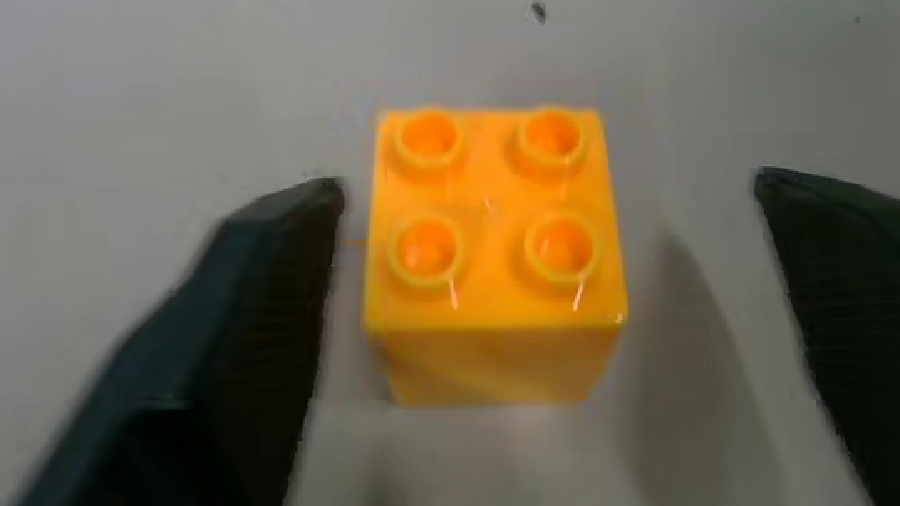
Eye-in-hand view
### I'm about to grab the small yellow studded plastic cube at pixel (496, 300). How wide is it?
My estimate is 3.3 centimeters.

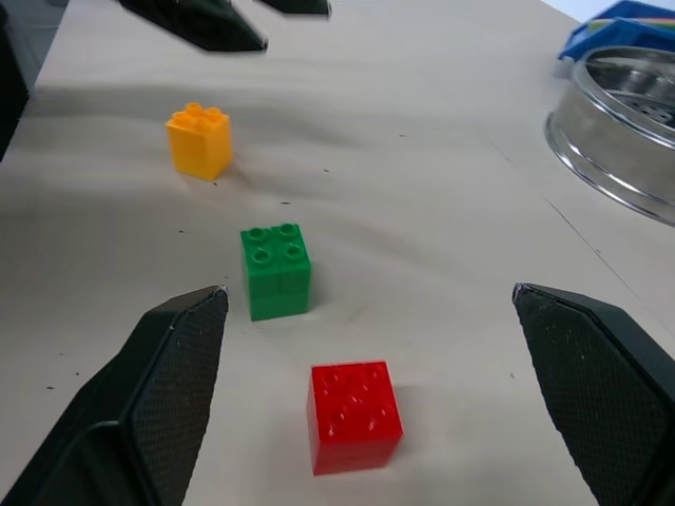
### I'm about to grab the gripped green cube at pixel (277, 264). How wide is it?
My estimate is 3.0 centimeters.

